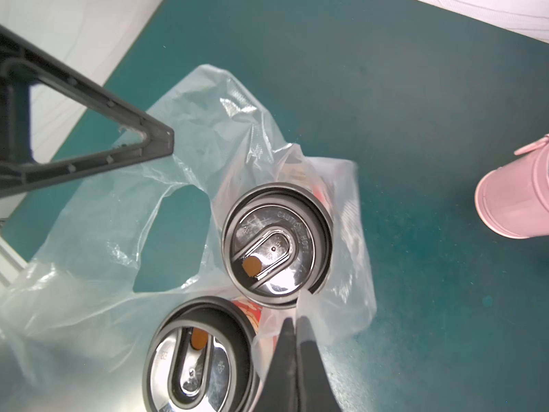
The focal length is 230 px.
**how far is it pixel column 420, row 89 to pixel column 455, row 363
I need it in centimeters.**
37.0 centimeters

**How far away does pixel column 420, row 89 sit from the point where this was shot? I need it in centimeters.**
35.6 centimeters

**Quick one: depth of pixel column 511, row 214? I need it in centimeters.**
26.1 centimeters

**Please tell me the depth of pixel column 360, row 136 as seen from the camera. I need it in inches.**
14.3 inches

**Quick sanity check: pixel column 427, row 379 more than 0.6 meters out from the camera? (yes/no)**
no

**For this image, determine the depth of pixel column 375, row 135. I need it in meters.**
0.358 meters

